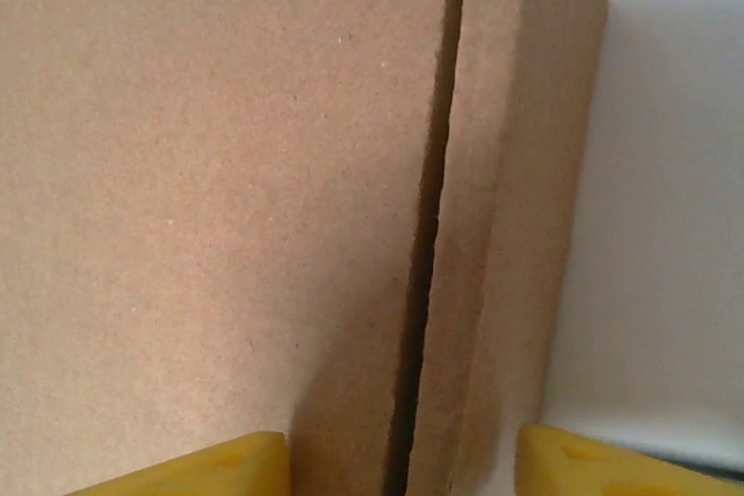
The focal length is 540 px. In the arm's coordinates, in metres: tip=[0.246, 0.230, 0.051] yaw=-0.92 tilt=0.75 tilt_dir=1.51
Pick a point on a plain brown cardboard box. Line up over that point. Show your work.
Plain brown cardboard box: at (204, 116)
Where the gripper would land: (401, 456)
Offset right in the picture ≈ -0.034 m
Offset up in the picture ≈ 0.062 m
Picture right, in the arm's axes = (cos(yaw), sin(yaw)) = (cos(-0.92), sin(-0.92)) = (0.606, -0.796)
Picture up, in the arm's axes = (-sin(yaw), cos(yaw)) = (0.796, 0.606)
Move = offset right × picture right + offset up × picture up = -0.034 × (0.606, -0.796) + 0.062 × (0.796, 0.606) = (0.029, 0.065) m
New position = tip + move = (0.246, 0.230) + (0.029, 0.065) = (0.275, 0.295) m
Distance to move = √(0.029² + 0.065²) = 0.071 m
Lined up before moving (within 0.02 m)? 0.071 ≥ 0.02, so no
